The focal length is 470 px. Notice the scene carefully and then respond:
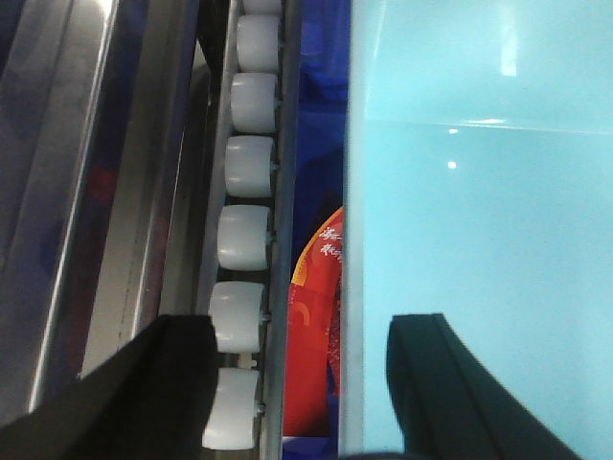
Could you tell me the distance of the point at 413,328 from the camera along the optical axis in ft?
0.332

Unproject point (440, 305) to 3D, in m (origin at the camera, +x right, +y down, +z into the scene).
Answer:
(0.070, 0.046, 0.224)

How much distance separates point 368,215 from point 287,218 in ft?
0.135

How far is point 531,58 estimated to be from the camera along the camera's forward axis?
0.832 ft

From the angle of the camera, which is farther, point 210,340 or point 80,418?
point 210,340

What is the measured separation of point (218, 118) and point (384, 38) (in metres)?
0.096

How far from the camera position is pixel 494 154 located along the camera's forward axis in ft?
0.784

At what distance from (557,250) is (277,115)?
154 millimetres

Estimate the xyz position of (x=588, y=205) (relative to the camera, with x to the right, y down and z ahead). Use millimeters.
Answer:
(143, -1, 229)

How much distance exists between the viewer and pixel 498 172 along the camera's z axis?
235 mm

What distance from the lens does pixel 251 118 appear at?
0.250 m

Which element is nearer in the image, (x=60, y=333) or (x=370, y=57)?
(x=60, y=333)

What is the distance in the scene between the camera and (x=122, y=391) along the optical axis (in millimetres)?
82

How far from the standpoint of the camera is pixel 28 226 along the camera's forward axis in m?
0.207

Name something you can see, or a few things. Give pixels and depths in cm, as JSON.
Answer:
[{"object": "pale turquoise plastic bin", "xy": [480, 193], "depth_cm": 23.1}]

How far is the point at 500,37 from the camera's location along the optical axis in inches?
9.46

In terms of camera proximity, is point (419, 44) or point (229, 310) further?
point (419, 44)

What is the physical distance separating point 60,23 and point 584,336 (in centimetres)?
29.5
